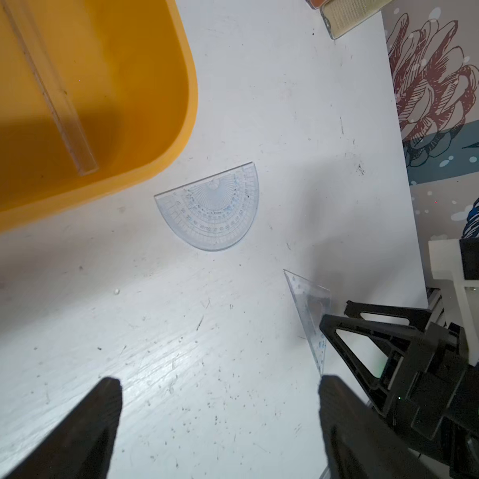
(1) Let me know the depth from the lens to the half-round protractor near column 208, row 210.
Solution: 21.5 cm
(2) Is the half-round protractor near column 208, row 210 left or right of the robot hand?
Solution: left
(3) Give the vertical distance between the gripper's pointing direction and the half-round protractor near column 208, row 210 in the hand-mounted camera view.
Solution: 0.7 cm up
